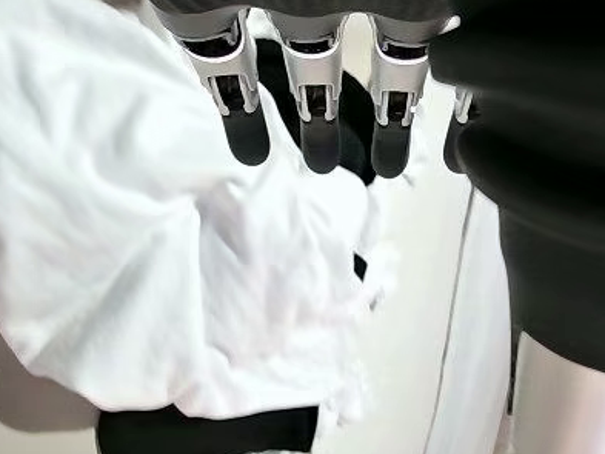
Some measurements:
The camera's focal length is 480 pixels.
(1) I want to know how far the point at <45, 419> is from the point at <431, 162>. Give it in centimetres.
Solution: About 54.4 centimeters.
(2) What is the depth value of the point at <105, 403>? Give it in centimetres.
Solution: About 31.6 centimeters.
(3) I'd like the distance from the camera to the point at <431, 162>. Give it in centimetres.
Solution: About 67.8 centimeters.
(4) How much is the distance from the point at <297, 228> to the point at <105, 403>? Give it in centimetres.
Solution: About 17.2 centimeters.
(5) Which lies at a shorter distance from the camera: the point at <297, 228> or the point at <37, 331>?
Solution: The point at <37, 331>.
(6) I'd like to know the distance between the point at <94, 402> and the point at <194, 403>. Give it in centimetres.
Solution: About 6.5 centimeters.
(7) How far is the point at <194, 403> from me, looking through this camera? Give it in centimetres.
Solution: About 34.6 centimeters.
